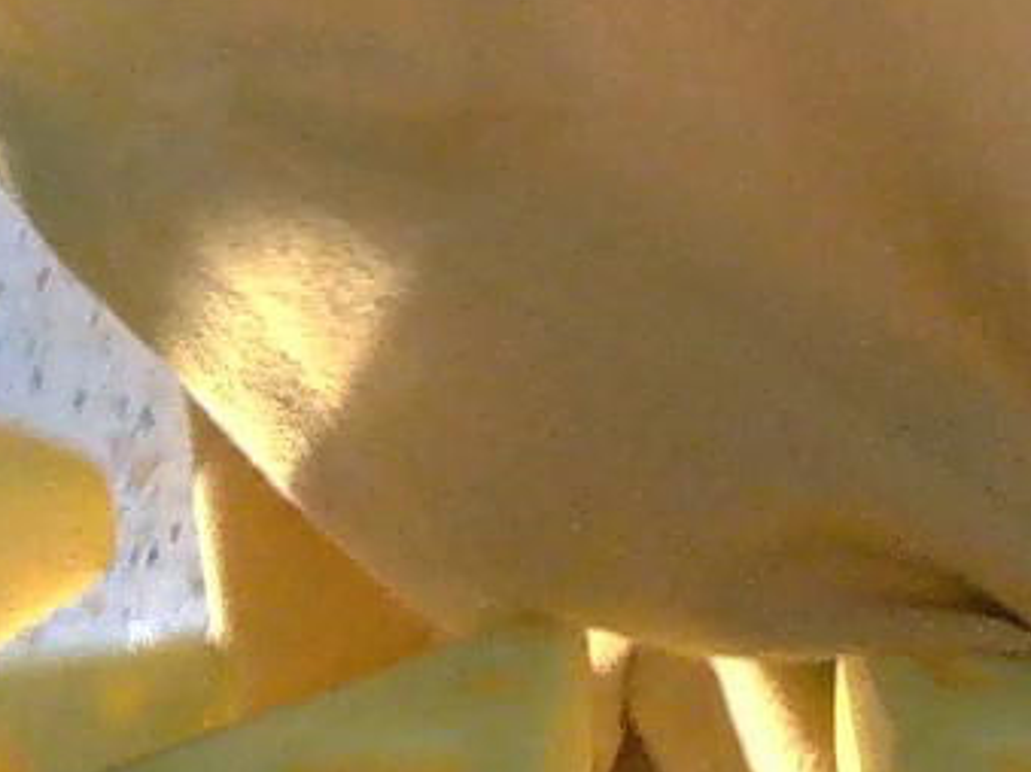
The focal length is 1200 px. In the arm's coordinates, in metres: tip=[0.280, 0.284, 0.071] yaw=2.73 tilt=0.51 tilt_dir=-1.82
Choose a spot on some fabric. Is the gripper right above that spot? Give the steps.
Fabric: at (877, 68)
Where the gripper would land: (712, 672)
Offset right in the image ≈ 0.014 m
Offset up in the image ≈ 0.049 m
Image right, in the arm's axes = (cos(yaw), sin(yaw)) = (cos(2.73), sin(2.73)) = (-0.916, 0.400)
Image up, in the arm's axes = (-sin(yaw), cos(yaw)) = (-0.400, -0.916)
Move = offset right · image right + offset up · image up = 0.014 · (-0.916, 0.400) + 0.049 · (-0.400, -0.916) = (-0.032, -0.039) m
Goal = tip + move = (0.280, 0.284) + (-0.032, -0.039) = (0.248, 0.245) m
Length of the move = √((-0.032)² + (-0.039)²) = 0.050 m
Lined up (within 0.02 m)? 0.050 ≥ 0.02, so no
